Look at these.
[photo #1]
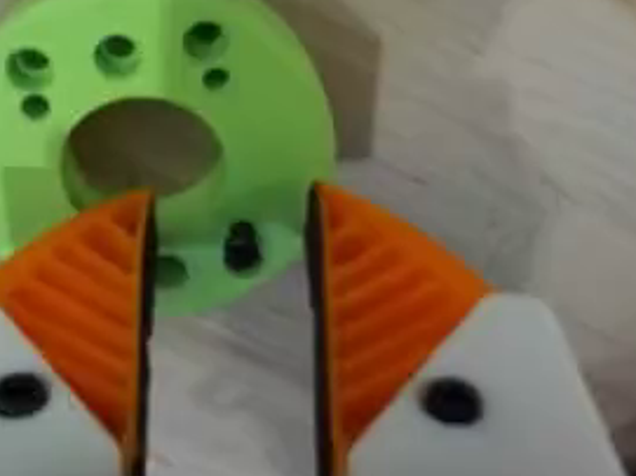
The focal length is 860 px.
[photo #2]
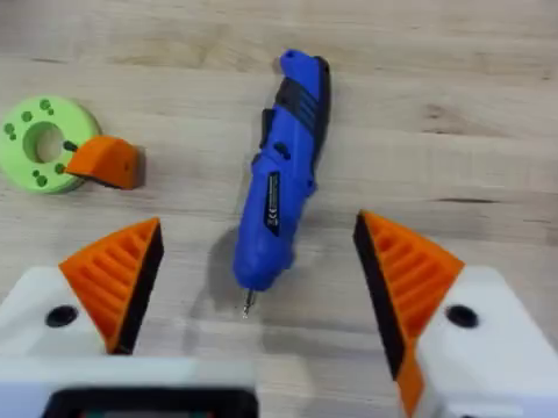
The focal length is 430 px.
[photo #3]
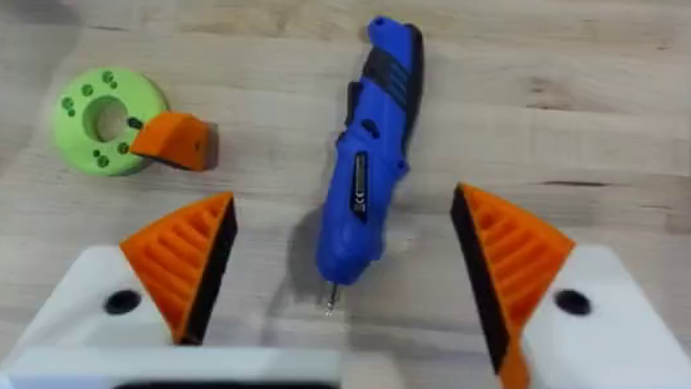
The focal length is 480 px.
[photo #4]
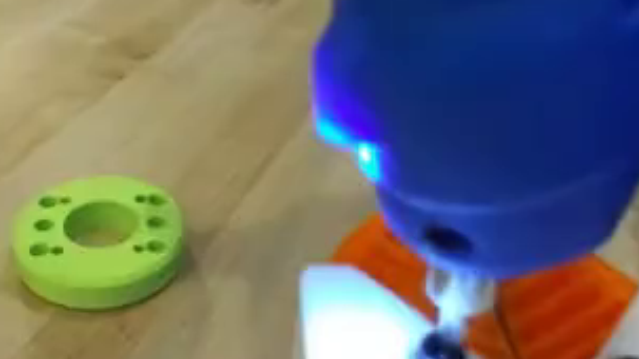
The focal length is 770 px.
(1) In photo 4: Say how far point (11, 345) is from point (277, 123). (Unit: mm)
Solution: 239 millimetres
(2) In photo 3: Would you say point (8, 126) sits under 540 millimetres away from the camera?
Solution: yes
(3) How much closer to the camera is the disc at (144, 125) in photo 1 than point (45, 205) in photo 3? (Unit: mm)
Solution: 185 millimetres
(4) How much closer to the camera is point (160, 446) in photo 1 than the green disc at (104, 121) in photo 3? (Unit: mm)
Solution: 122 millimetres
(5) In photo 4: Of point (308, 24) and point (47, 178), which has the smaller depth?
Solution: point (47, 178)
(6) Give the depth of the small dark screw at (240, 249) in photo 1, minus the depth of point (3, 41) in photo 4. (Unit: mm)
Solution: -369 millimetres
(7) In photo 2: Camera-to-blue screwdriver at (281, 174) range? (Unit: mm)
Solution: 342 millimetres
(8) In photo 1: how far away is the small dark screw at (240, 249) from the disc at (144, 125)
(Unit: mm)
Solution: 39 millimetres
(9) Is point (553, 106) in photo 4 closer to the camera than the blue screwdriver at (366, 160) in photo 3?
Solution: yes
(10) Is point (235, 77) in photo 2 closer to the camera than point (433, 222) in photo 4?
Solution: no
